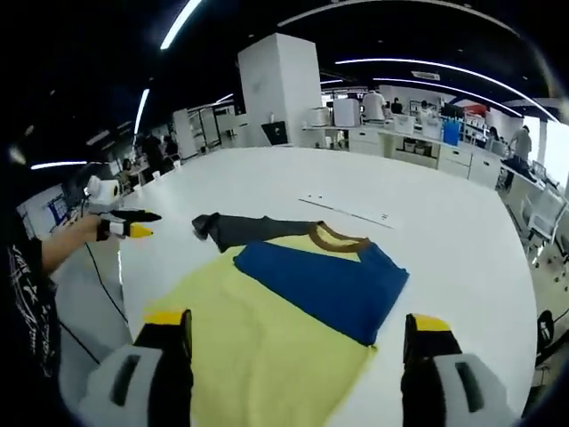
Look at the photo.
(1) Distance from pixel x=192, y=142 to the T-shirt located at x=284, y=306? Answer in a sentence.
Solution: I get 6.765 meters.
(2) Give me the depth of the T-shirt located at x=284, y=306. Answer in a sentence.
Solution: The camera is 0.275 meters from the T-shirt located at x=284, y=306.
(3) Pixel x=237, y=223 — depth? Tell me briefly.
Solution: 0.490 meters from the camera.
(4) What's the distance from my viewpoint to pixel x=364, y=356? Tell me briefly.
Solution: Estimated at 0.190 meters.
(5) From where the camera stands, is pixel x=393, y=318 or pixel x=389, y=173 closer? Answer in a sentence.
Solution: Pixel x=393, y=318 is closer.
